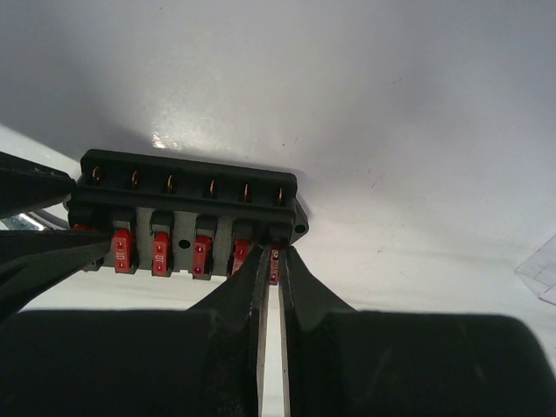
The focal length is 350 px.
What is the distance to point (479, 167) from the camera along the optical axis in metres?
0.161

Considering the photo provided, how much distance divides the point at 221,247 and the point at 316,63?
8.3cm

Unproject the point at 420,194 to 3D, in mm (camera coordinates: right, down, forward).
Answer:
(70, -7, 169)

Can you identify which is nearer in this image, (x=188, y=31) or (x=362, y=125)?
(x=188, y=31)

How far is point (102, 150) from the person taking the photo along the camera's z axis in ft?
0.479

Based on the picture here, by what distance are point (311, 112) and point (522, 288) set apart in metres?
0.184

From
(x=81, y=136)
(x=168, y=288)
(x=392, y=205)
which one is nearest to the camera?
(x=81, y=136)

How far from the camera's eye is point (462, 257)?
19.6cm

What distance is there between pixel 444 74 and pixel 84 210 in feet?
0.491

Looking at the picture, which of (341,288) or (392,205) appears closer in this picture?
(392,205)

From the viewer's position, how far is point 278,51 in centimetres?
12.8

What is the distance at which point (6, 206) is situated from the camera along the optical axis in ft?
0.392

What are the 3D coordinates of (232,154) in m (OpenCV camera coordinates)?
(-0.020, -0.024, 0.152)

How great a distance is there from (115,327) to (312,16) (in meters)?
0.123

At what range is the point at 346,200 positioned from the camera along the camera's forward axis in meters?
0.169

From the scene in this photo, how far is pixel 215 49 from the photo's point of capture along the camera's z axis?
0.417ft

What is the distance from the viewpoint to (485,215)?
17.8 centimetres

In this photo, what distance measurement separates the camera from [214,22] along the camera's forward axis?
122 mm

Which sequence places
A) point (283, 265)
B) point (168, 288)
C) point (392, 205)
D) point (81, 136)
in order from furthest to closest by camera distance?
1. point (168, 288)
2. point (392, 205)
3. point (81, 136)
4. point (283, 265)

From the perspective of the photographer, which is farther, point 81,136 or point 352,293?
point 352,293

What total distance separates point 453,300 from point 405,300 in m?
0.032

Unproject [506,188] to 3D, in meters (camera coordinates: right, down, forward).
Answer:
(0.114, -0.010, 0.169)

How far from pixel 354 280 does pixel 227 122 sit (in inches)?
4.73
